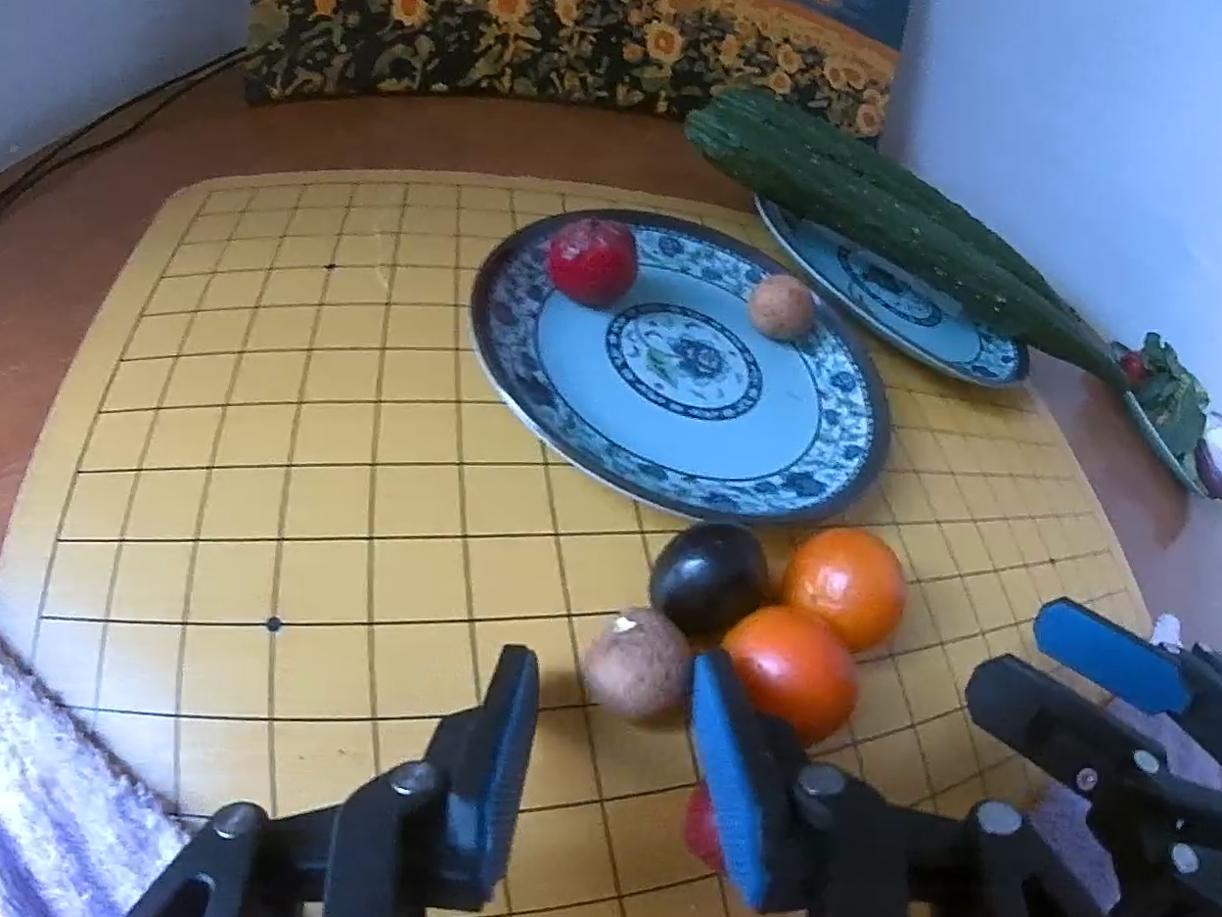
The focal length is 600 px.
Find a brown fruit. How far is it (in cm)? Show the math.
Location: (637, 663)
Opposite edges: (603, 708), (679, 631)
Size in the image = sqrt((679 - 603)^2 + (708 - 631)^2) = 108 px
Real size: about 2.3 cm
Depth = focal length * real size / size in the image = 600 * 2.3 / 108 = 12.8 cm
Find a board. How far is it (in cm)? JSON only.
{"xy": [243, 480], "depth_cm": 13.6}
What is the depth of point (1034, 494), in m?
0.230
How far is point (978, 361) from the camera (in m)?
0.264
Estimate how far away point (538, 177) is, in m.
0.260
